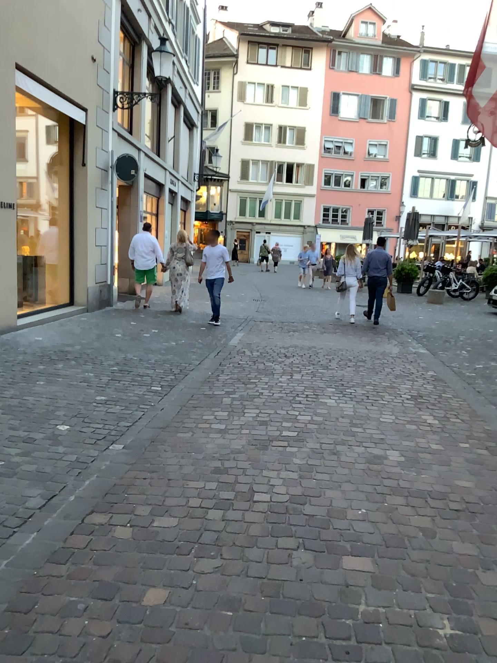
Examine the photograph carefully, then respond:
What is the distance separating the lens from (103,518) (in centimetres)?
269

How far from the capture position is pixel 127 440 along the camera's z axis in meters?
3.80

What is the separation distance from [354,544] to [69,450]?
6.36 feet

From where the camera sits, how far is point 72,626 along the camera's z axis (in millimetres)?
1899

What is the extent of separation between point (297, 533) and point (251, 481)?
0.61m

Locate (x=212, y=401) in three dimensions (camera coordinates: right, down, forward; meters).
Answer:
(-0.30, 0.66, 4.73)

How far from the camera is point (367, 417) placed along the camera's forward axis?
14.6 feet

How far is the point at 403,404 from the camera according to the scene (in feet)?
16.0

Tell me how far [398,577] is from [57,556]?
1.43 metres

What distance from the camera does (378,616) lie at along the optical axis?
201 cm

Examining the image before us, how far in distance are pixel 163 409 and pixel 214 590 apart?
246 centimetres

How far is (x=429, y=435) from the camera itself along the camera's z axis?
162 inches

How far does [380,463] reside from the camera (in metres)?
3.49

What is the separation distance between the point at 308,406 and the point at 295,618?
2.73 m

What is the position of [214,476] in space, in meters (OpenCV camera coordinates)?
(-0.19, 0.88, 3.21)

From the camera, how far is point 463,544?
100.0 inches

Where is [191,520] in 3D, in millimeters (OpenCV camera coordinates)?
(-271, 950, 2670)
